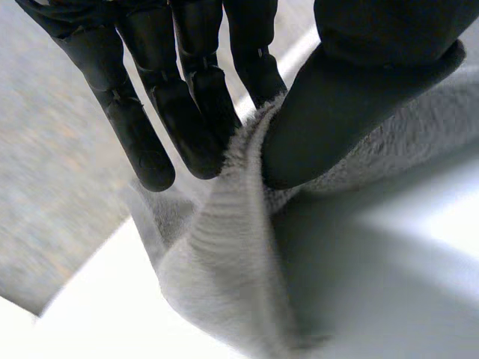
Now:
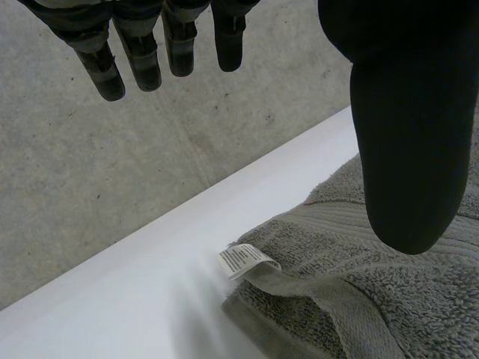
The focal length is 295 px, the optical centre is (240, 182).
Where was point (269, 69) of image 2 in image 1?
out of view
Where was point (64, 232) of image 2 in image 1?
[112, 184]
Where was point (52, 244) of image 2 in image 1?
[104, 197]
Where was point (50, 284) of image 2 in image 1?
[116, 234]
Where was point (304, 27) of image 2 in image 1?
out of view
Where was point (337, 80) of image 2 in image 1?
out of view
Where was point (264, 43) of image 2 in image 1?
out of view
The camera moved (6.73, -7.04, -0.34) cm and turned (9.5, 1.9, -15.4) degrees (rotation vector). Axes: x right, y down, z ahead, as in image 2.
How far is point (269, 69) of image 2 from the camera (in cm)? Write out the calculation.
Same point in image 1: out of view, so can't triangulate
Depth by eye ≈ 71.0 cm
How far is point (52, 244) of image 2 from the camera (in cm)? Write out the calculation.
Same point in image 1: (104, 197)
Lens distortion: small
With the camera's turn undone = (104, 197) rotated by (-9.5, -1.9, 15.4) degrees = (85, 207)
Parallax in y = 207 − 244 = -37 px
Pixels from centre = 207 − 182 = 25 px
Depth = (focal length × move down − pixels from centre × move ahead) / parallax = (295 × (-7.04) − 25 × (-0.34)) / (-37) = (-2076.8 − (-8.5)) / (-37) = -2068.3 / (-37) = 55.9 cm
